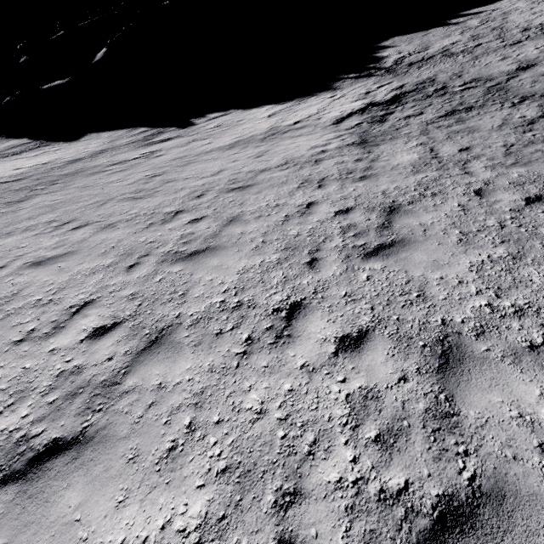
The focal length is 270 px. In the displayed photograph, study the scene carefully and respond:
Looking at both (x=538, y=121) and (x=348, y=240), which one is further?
(x=538, y=121)

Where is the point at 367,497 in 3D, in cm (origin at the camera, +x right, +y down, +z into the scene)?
(84, 199, 239)

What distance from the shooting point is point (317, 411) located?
3061 mm

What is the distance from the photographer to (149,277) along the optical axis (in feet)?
19.1

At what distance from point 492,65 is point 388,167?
52.5 ft

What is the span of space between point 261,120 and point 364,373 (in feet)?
66.2

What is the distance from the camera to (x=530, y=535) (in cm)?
208

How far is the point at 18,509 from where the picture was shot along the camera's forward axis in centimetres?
271

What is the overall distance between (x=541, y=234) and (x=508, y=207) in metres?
1.13

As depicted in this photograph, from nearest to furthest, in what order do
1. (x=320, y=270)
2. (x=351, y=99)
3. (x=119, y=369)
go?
(x=119, y=369)
(x=320, y=270)
(x=351, y=99)

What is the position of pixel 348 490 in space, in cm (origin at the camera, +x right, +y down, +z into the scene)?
(69, 197, 245)

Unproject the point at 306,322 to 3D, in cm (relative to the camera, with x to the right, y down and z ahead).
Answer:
(53, 77, 416)

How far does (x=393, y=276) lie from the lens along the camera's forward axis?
186 inches

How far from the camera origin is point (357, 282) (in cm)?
473

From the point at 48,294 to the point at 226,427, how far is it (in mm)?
5271

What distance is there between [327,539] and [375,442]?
913 mm

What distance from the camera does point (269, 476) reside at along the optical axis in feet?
8.58

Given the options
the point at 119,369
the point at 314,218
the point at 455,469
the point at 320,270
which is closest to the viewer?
the point at 455,469

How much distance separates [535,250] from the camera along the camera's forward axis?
15.6ft

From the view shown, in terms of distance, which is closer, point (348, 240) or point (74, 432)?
point (74, 432)

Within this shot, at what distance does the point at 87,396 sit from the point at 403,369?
4143mm

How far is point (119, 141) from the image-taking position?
23234mm
